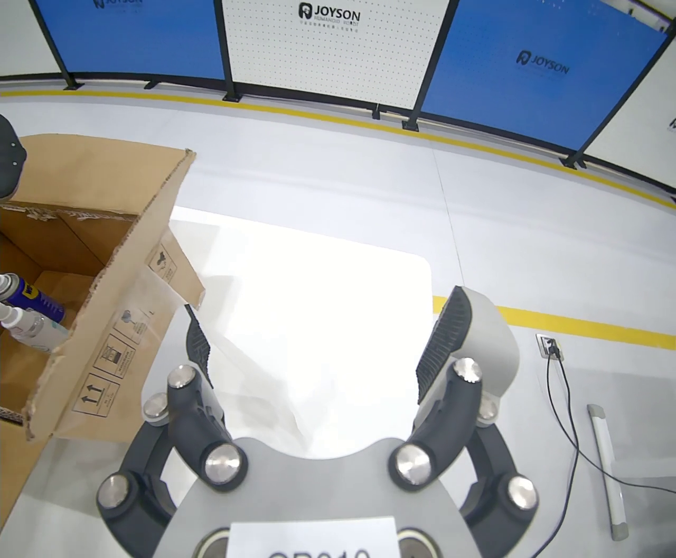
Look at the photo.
### the surface at (513, 297) further from lens than the surface at (116, 128)
no

### Is the surface at (403, 182) nearer than 4 m to the camera or not?
yes

### What is the depth value of the surface at (271, 401)?
From the lens, the surface at (271, 401) is about 0.35 m away.

